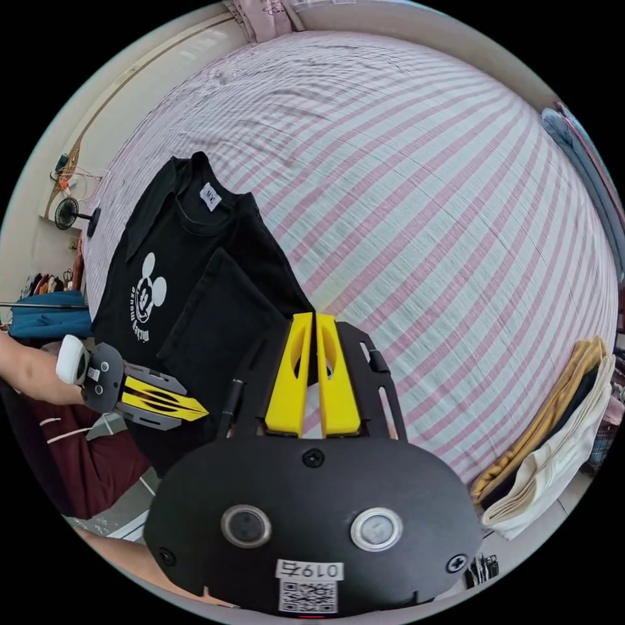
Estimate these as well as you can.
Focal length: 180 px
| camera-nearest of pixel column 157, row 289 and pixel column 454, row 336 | Pixel column 454, row 336 |
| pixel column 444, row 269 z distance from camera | 17.9 cm |
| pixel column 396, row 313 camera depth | 19.5 cm |
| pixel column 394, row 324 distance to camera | 19.6 cm |
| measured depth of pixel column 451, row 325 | 17.8 cm |
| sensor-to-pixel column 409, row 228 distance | 18.7 cm |
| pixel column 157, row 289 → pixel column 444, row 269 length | 48.3 cm |
